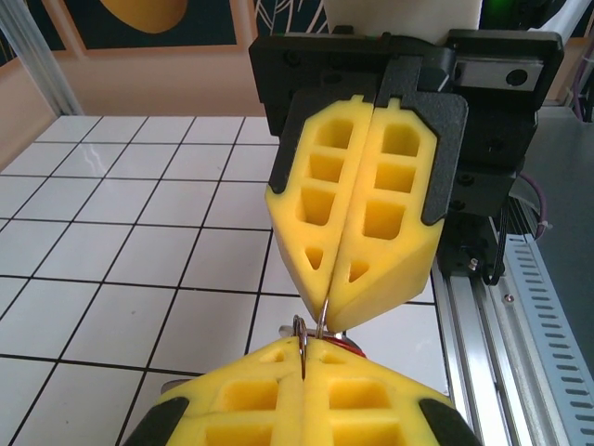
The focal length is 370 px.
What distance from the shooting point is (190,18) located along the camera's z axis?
65.8 cm

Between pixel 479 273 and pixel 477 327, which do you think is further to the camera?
pixel 479 273

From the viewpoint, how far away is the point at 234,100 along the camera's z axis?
756 mm

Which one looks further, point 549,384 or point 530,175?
point 530,175

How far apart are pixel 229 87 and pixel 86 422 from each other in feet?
2.01

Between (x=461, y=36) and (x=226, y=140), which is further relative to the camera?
(x=226, y=140)

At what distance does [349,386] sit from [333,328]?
0.03 meters

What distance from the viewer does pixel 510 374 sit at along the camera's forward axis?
34.9 centimetres

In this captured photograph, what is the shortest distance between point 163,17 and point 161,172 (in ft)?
0.98

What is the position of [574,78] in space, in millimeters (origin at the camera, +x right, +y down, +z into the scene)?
(486, -255, 634)

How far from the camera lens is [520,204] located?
0.50 meters

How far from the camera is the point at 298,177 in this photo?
0.358 ft

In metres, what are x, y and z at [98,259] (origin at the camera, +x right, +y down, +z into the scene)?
(-0.259, 0.046, 0.481)

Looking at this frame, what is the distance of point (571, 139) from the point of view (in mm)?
591

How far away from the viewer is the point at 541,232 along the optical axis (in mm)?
458

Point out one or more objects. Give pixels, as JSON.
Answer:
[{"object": "key", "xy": [341, 346]}, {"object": "keyring", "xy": [300, 327]}]

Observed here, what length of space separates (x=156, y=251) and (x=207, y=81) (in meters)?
0.41

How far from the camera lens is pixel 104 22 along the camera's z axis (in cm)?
68.1
